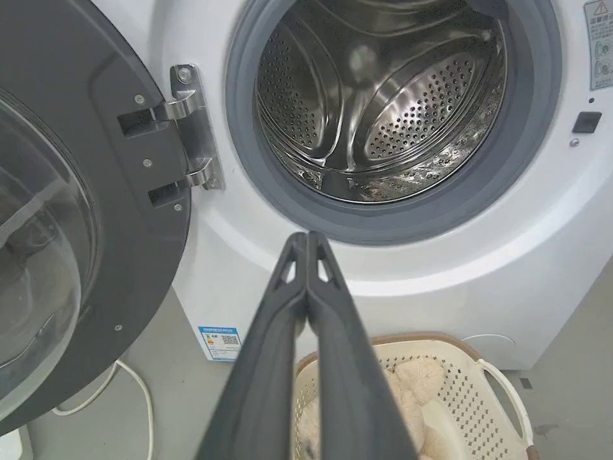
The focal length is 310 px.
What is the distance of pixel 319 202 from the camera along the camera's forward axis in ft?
1.493

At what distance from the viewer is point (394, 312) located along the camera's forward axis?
1.540 ft

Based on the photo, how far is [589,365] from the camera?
0.570 m

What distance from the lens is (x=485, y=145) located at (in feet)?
1.233

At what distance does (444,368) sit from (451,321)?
0.096 meters

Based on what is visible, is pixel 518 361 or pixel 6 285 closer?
pixel 6 285

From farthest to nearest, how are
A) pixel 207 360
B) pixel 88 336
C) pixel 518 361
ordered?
pixel 207 360, pixel 518 361, pixel 88 336

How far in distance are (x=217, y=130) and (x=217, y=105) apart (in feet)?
0.090

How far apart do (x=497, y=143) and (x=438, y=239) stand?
0.136 meters

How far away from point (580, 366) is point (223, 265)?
0.693 m

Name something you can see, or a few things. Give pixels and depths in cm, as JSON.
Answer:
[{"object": "basket", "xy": [454, 370], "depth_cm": 49.2}]

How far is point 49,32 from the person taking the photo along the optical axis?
0.210 m

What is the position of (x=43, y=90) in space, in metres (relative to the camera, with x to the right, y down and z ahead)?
(-0.193, -0.102, 0.222)

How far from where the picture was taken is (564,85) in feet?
0.917

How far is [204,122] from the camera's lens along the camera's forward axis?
0.333 metres

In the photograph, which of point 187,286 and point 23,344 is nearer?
point 23,344

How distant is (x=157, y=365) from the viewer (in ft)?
2.117

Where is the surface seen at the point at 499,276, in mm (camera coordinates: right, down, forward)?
(257, 62, 407)
